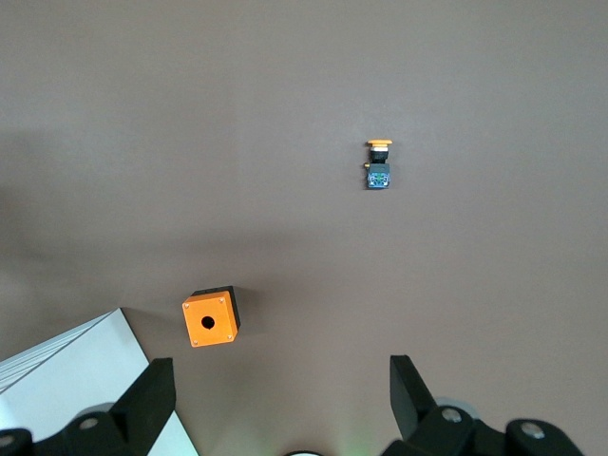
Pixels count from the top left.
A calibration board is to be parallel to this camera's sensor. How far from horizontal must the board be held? 9 deg
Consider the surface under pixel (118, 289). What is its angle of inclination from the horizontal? 0 deg
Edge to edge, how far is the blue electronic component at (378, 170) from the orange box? 28.5 centimeters
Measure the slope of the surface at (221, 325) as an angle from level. 1 deg
